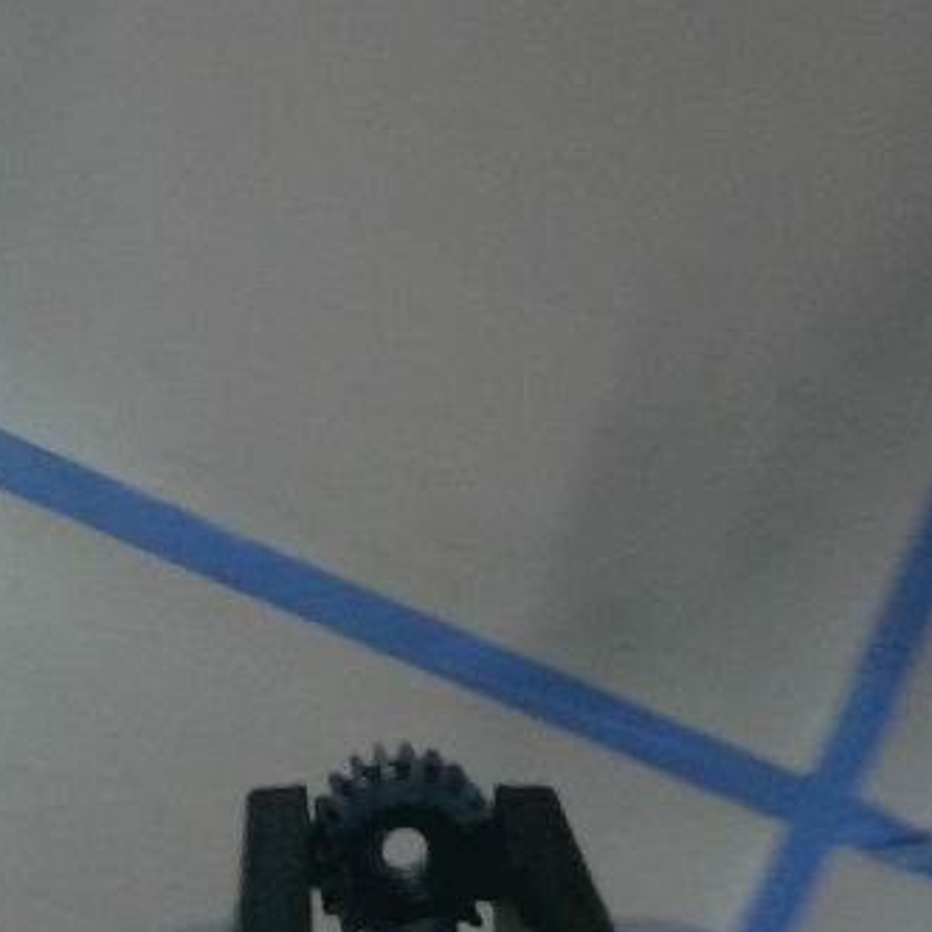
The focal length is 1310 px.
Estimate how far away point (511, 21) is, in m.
0.231
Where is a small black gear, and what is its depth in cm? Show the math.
Pixel: (401, 820)
Edges: (313, 850), (485, 850)
Size in the image = 485 - 313 = 172 px
Physical size: about 1.8 cm
Distance from the camera = focal length * physical size / size in the image = 1310 * 1.8 / 172 = 13.7 cm
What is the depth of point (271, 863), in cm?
13.4
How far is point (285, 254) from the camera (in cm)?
23.5
